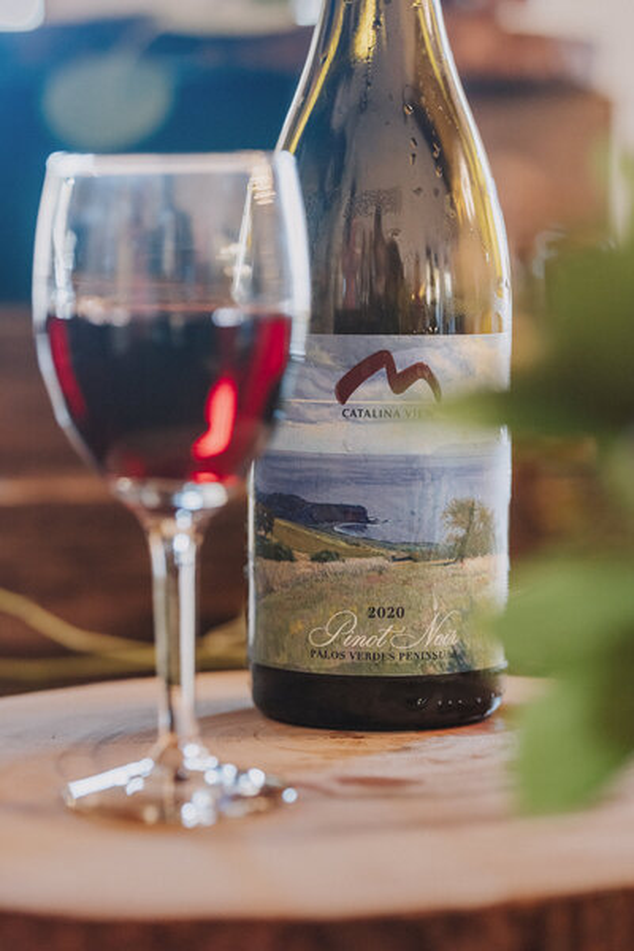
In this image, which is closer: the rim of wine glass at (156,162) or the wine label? The rim of wine glass.
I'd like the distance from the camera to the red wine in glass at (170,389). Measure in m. It's 0.552 meters away.
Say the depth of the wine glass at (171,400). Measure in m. I'd estimate 0.553 meters.
